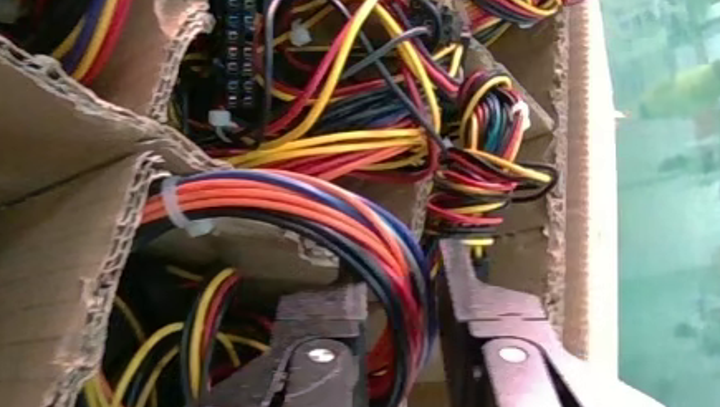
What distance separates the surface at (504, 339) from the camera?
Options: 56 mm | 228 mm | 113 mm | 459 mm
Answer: 113 mm
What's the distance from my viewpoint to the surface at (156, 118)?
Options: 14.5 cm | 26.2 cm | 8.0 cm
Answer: 14.5 cm
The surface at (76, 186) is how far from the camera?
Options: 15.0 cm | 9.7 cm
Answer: 15.0 cm
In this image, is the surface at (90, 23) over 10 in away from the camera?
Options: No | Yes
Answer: No
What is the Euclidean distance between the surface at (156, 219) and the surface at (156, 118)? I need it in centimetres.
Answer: 2.0 cm.
